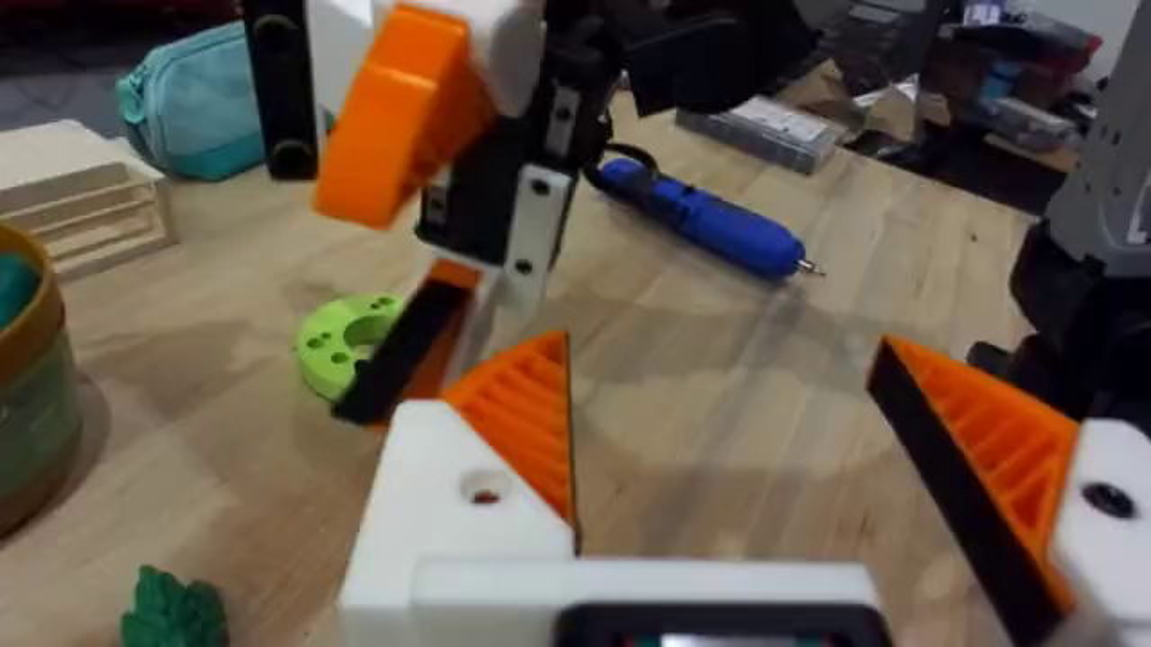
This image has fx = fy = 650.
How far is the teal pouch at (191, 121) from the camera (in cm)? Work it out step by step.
Actual size: about 10.3 cm
Endpoints: (176, 42), (202, 178)
Size in pixels = sqrt((202 - 176)^2 + (178 - 42)^2) = 138 px
Distance = focal length * actual size / size in pixels = 650 * 10.3 / 138 = 48.5 cm
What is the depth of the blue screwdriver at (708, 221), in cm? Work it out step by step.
Actual size: about 4.3 cm
Endpoints: (697, 245), (720, 200)
Size in pixels = sqrt((720 - 697)^2 + (245 - 200)^2) = 51 px
Distance = focal length * actual size / size in pixels = 650 * 4.3 / 51 = 54.8 cm
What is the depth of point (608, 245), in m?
0.565
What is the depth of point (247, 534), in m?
0.299
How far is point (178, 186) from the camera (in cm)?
52.0
